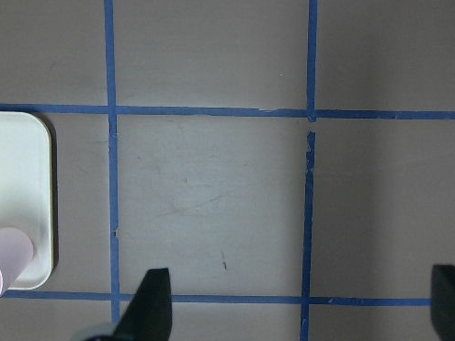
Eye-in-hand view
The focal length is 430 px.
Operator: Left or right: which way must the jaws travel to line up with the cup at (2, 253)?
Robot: left
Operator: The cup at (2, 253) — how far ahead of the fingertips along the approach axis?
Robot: 29.2cm
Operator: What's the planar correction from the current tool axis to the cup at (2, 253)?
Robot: left 30.4cm, then down 12.1cm
